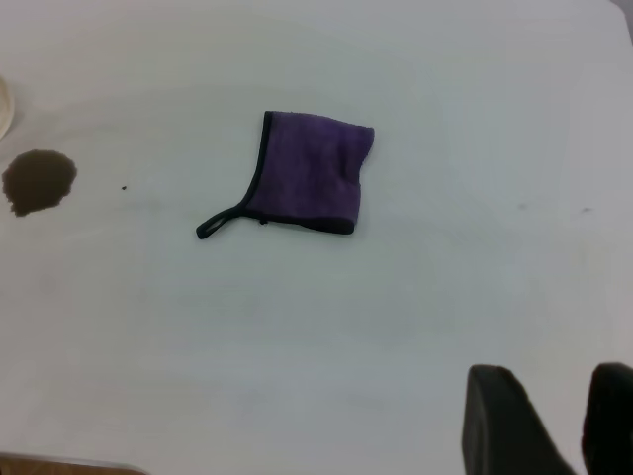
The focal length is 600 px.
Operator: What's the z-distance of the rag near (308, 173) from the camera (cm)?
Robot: Roughly 58 cm
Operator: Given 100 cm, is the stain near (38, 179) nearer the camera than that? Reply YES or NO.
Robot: YES
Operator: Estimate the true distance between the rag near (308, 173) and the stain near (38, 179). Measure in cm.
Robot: Roughly 26 cm
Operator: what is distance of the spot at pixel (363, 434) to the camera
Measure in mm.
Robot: Roughly 468 mm
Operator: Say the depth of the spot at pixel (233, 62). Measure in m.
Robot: Roughly 0.67 m
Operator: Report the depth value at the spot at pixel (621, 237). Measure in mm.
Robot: Roughly 560 mm
